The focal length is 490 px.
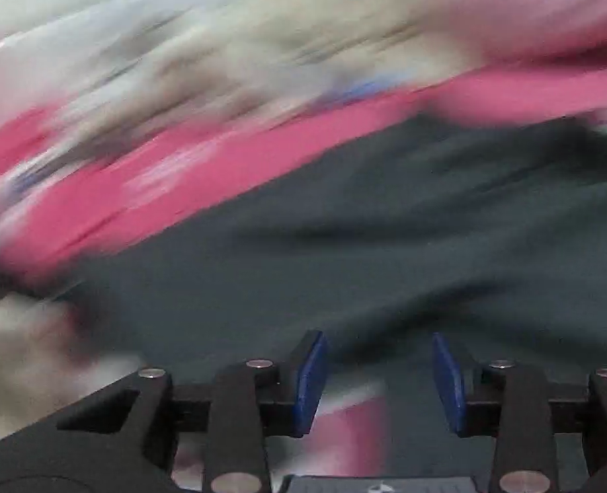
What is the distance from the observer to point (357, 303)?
27.0 cm

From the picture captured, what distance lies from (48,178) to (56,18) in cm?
74.8

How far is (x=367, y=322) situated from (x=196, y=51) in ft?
1.816

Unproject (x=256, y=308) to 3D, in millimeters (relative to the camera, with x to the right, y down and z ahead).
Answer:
(-29, 38, 296)

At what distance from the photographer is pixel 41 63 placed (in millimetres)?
1023

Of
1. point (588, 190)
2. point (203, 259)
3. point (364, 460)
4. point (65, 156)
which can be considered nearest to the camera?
point (364, 460)

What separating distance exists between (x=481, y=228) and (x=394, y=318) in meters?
0.100

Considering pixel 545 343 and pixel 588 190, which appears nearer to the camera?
pixel 545 343

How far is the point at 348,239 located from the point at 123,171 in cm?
34.2

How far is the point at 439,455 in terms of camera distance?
189 mm

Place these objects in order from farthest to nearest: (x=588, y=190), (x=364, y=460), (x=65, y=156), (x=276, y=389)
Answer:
(x=65, y=156), (x=588, y=190), (x=364, y=460), (x=276, y=389)

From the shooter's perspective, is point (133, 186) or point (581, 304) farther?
point (133, 186)

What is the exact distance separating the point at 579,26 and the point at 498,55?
14.3 cm

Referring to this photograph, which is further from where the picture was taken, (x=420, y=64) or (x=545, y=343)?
(x=420, y=64)

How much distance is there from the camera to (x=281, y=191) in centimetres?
41.8

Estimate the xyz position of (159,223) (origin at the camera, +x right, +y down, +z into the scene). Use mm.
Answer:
(-132, -20, 430)

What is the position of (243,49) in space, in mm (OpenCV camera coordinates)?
(-93, -279, 654)

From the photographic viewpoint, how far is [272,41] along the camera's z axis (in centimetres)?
66.2

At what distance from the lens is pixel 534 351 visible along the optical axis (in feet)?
0.674

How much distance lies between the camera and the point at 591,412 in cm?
7.2

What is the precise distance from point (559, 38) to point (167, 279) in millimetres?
648

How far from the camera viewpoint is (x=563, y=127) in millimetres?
356

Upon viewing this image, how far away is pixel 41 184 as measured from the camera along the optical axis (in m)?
0.589
